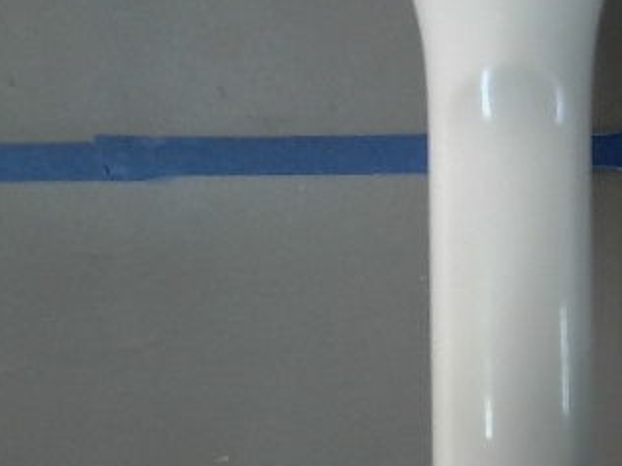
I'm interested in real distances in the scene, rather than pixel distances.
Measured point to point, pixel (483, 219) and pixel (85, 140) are 12 cm apart.
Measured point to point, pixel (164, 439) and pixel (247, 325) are 4 cm apart.
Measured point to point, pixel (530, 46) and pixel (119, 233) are 13 cm apart.
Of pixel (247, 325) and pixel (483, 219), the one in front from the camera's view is pixel (483, 219).
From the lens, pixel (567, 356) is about 13 cm away.
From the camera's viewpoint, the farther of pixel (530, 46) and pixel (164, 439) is pixel (164, 439).
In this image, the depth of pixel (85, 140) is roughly 22 cm.
